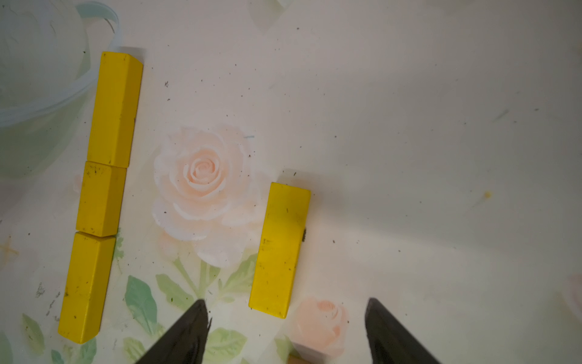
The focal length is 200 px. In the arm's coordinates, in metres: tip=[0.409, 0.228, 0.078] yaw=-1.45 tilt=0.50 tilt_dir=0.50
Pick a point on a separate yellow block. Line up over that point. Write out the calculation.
Separate yellow block: at (281, 248)
Where the gripper would land: (304, 257)
Gap right in the picture ≈ -0.016 m
Gap up in the picture ≈ 0.009 m
Picture right, in the arm's axes = (cos(yaw), sin(yaw)) = (cos(-1.45), sin(-1.45)) = (0.121, -0.993)
Picture up, in the arm's axes = (-sin(yaw), cos(yaw)) = (0.993, 0.121)
Move = gap right × picture right + gap up × picture up = -0.016 × (0.121, -0.993) + 0.009 × (0.993, 0.121) = (0.007, 0.017) m
Goal = tip + move = (0.409, 0.228) + (0.007, 0.017) = (0.416, 0.245) m
Distance to move = √(0.007² + 0.017²) = 0.018 m
Lined up before moving (within 0.02 m)? 0.018 < 0.02, so yes
